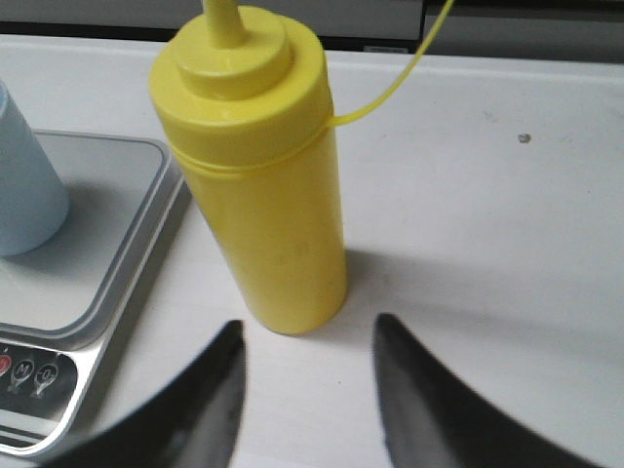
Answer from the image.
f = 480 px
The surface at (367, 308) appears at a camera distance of 28.0 cm.
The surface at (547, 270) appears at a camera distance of 28.3 cm.
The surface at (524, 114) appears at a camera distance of 35.9 cm.
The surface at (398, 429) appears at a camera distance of 9.5 cm.
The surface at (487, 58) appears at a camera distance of 39.9 cm.
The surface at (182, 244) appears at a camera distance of 32.0 cm.
